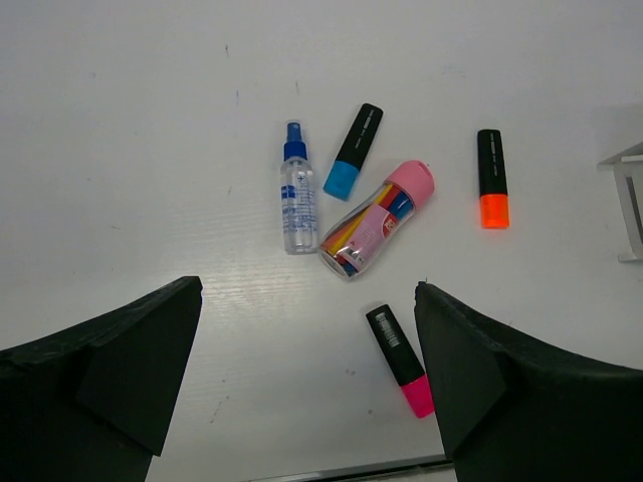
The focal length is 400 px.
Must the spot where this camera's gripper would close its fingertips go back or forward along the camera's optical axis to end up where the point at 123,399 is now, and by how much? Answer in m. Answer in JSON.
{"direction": "back", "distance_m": 0.056}

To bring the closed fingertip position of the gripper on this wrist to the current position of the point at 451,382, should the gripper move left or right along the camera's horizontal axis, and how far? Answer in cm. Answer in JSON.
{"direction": "right", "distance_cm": 4.1}

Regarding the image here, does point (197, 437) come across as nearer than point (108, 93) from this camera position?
Yes

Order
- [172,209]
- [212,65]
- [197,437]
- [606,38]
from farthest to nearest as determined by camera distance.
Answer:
[606,38], [212,65], [172,209], [197,437]

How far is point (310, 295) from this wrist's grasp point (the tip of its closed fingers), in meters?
0.23

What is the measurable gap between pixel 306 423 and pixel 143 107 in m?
0.35

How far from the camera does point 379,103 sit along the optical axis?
418 millimetres

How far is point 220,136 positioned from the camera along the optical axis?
403mm

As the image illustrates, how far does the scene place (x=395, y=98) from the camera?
420 millimetres

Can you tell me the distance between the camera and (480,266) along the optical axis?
392mm

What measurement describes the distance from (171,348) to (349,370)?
0.892ft

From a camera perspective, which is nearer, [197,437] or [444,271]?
[197,437]

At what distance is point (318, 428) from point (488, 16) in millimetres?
477

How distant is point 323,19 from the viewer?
43.3 cm

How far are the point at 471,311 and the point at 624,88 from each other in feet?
1.58

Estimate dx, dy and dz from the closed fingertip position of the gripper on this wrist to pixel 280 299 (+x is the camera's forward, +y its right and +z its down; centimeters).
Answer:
(22.8, -3.3, 3.6)

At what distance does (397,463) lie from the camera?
357mm

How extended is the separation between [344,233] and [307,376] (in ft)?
0.45

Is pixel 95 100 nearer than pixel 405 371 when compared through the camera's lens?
No

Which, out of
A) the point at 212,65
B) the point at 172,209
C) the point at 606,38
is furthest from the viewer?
the point at 606,38

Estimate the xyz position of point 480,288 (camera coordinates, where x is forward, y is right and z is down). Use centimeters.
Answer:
(38.9, 15.7, 4.4)

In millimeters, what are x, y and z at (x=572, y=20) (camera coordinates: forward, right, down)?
(449, 288, -258)

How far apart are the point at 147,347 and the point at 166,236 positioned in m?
0.30

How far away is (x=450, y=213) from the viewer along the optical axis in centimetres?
40.1

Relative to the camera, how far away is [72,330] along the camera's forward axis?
9.2 centimetres

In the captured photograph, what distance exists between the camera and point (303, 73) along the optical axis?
0.42 metres

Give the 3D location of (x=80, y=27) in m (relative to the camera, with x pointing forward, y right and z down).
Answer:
(0.417, -0.257, -0.232)
